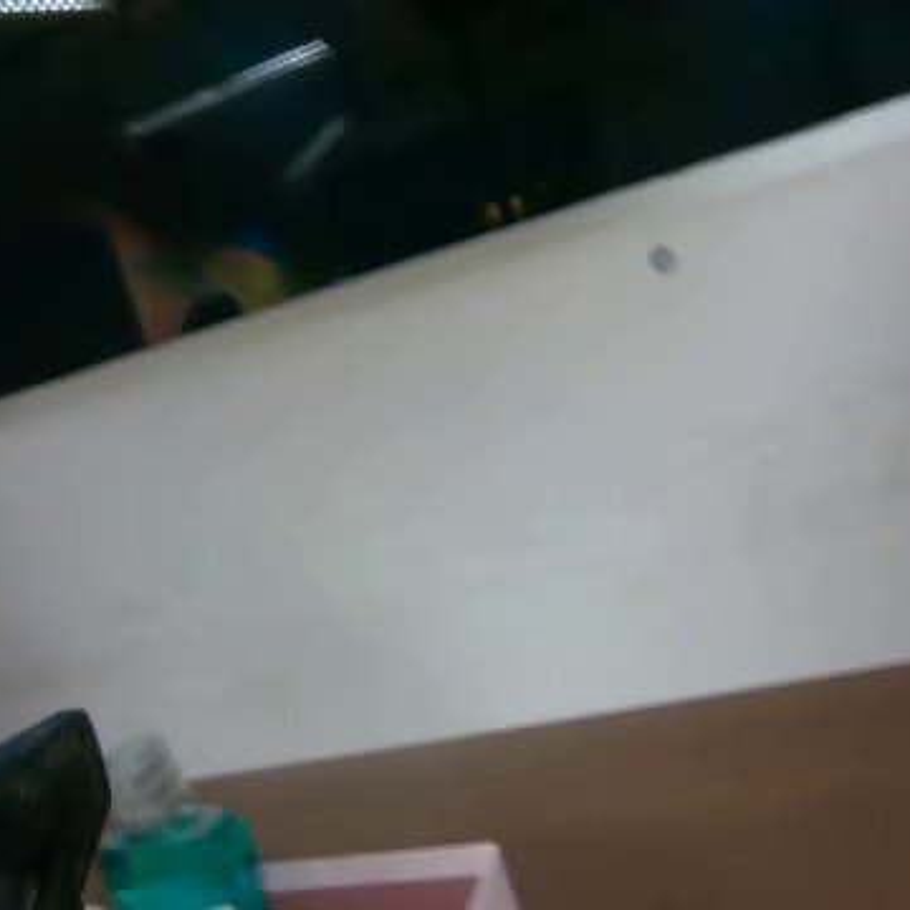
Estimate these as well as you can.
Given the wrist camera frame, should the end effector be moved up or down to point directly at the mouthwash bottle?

down

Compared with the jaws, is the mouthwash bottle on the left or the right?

left

